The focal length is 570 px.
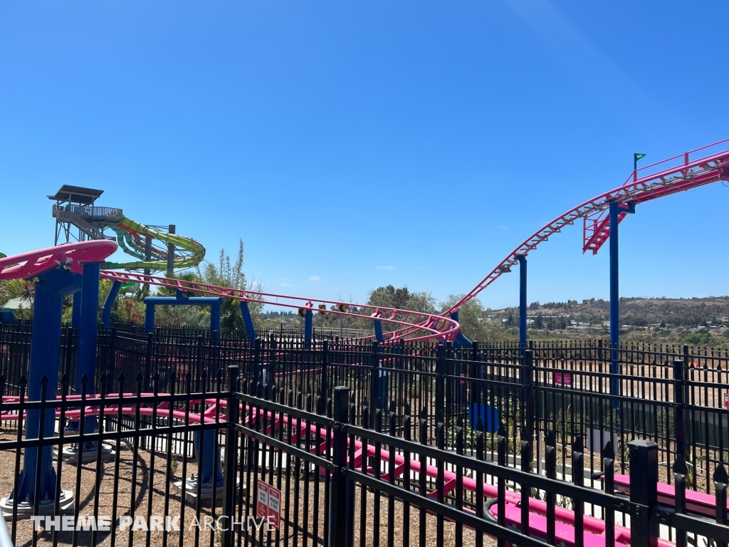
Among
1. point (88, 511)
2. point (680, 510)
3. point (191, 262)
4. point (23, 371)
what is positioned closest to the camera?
point (680, 510)

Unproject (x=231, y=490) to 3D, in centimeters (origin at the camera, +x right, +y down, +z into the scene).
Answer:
(-102, 165, 438)

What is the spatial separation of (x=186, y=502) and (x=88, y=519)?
3.79ft

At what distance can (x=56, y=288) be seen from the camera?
6969 mm

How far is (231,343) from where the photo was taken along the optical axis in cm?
1031

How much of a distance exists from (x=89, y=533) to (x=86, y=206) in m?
36.3

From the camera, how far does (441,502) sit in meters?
2.81

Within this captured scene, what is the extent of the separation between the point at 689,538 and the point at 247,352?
5721 millimetres

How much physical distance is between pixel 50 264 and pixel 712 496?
7750mm

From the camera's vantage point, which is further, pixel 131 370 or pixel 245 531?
pixel 131 370

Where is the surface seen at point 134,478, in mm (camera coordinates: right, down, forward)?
(-1599, 1421, 3992)

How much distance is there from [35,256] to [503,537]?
7.20 m

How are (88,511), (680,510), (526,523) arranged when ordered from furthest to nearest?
(88,511), (526,523), (680,510)

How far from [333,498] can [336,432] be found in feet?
1.28

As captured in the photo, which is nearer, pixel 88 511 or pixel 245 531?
pixel 245 531

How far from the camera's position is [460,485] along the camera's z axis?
8.77 ft

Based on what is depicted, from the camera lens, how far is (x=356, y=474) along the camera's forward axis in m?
3.26

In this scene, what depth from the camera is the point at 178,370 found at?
8.84 meters

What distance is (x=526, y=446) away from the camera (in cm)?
240

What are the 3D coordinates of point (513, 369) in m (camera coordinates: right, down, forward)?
(1.82, 1.17, 7.04)

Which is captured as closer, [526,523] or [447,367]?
[526,523]

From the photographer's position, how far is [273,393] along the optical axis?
404 cm

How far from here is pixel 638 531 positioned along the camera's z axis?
2.03 m
